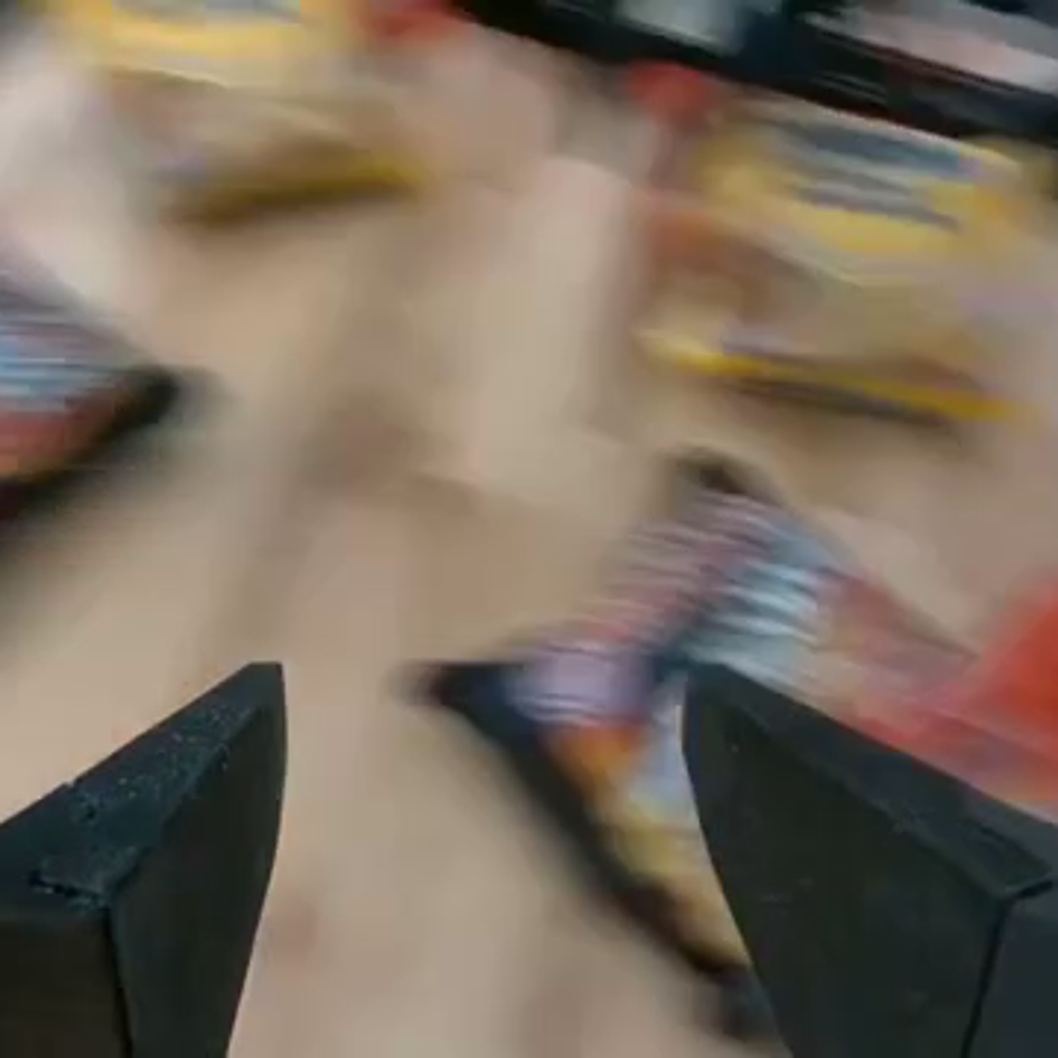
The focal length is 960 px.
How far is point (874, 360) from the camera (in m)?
0.353
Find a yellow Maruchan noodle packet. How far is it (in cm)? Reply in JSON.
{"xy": [841, 289], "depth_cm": 35.6}
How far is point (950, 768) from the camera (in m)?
0.210
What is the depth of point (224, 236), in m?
0.383
